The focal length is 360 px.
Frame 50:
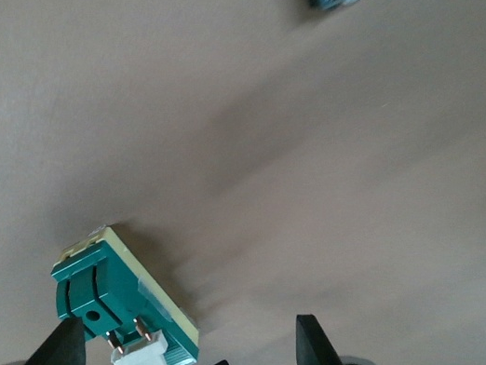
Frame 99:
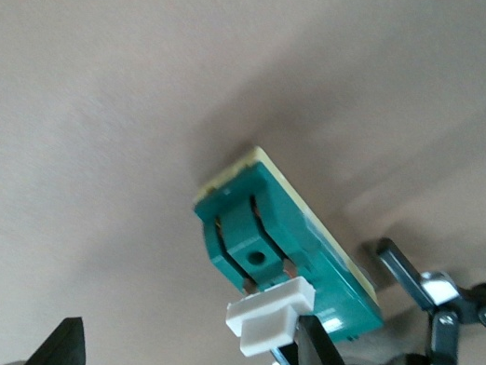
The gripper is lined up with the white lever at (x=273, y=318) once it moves 1.5 inches to the right and 0.1 inches up.
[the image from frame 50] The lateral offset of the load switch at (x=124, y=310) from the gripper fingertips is 1.8 inches to the left.
